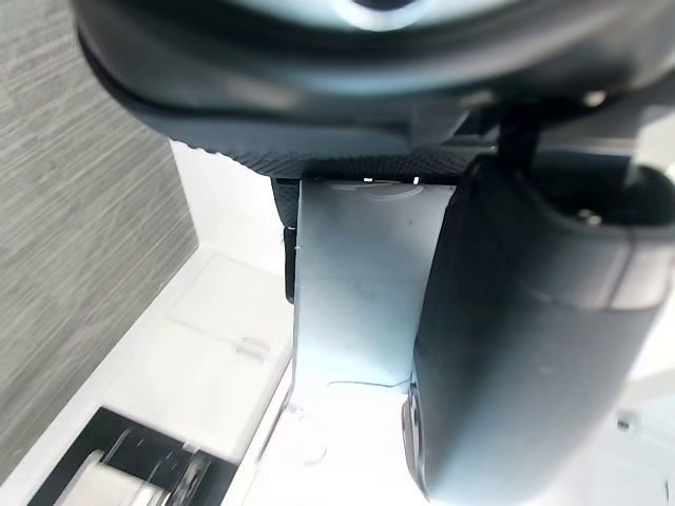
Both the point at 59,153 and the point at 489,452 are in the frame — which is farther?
the point at 59,153

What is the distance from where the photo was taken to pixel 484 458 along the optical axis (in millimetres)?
63

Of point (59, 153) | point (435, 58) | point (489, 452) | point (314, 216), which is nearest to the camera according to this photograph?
point (435, 58)

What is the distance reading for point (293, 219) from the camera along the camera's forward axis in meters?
0.109

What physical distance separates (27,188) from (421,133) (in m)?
1.282

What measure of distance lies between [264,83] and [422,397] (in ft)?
0.234

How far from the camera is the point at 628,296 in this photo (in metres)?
0.041

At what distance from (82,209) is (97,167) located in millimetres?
153

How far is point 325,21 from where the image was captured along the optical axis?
1.51 inches

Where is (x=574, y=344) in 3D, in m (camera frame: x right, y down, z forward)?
(0.032, 0.011, 0.046)

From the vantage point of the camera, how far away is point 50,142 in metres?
0.897

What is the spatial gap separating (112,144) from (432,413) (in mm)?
1414

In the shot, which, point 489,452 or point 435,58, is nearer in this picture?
point 435,58

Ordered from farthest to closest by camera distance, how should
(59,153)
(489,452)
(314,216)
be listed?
(59,153) > (314,216) > (489,452)

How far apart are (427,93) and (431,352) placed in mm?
51

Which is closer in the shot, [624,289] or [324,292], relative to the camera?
[624,289]

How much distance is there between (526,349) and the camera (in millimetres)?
49

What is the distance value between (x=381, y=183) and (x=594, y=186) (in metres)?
0.048

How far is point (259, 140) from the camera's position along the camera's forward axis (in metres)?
0.056

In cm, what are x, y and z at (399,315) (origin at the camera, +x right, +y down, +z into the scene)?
(1.2, 1.3, 8.5)

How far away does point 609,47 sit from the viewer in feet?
0.127

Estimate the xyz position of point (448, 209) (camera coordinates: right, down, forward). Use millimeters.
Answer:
(19, -12, 62)

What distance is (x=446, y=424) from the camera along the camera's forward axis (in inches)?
2.58
